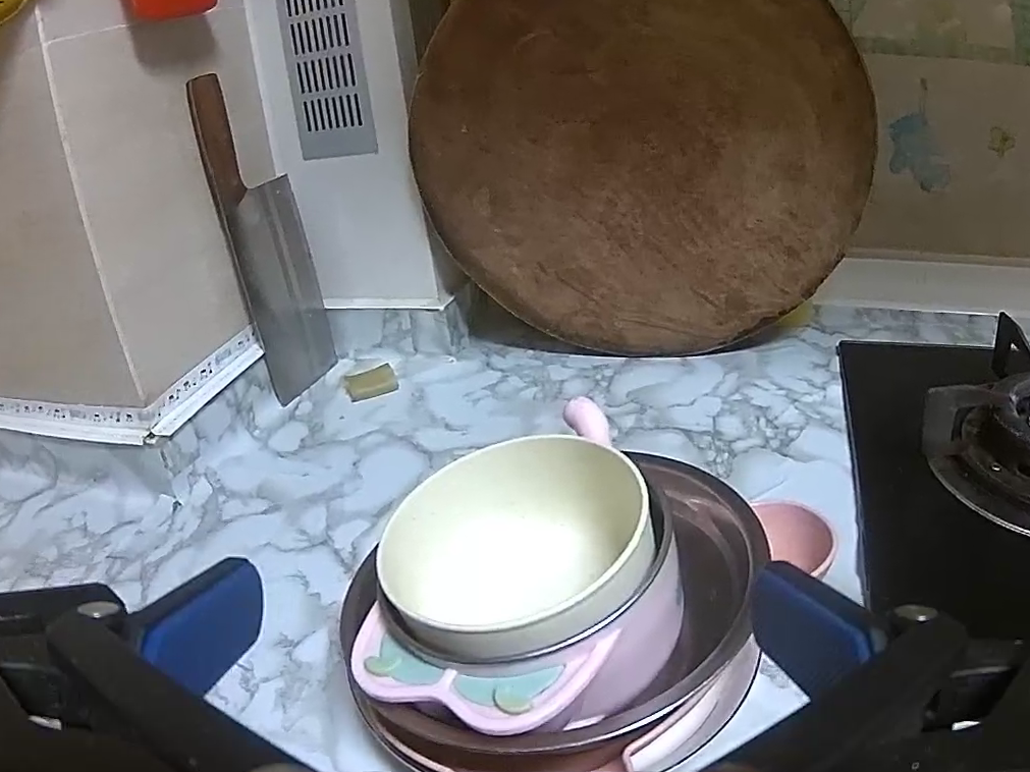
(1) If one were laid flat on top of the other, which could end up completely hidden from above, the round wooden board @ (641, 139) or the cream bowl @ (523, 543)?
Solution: the cream bowl
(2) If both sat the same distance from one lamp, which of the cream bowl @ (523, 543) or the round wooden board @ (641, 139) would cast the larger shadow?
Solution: the round wooden board
